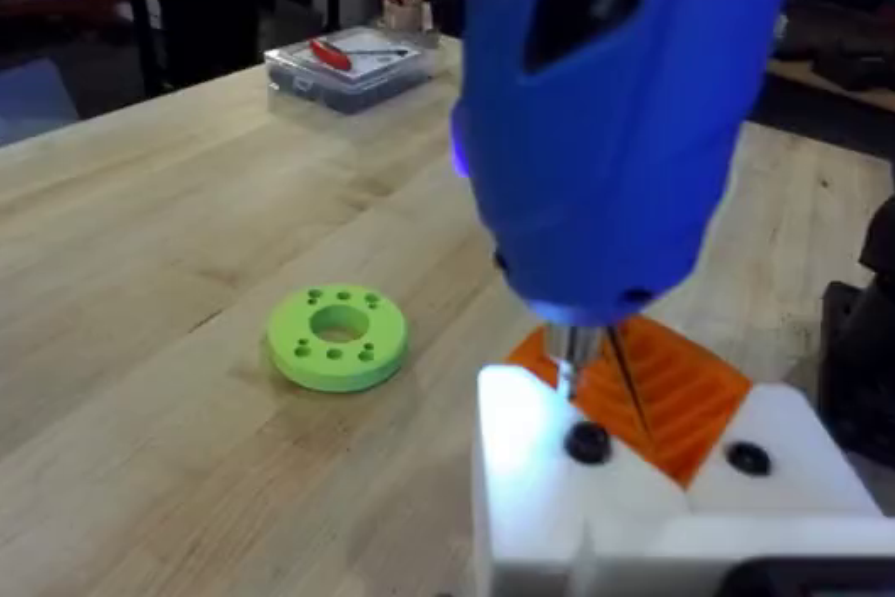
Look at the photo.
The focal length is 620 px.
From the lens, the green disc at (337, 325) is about four hundred seventeen millimetres away.
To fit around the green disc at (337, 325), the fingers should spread eighty-seven millimetres.
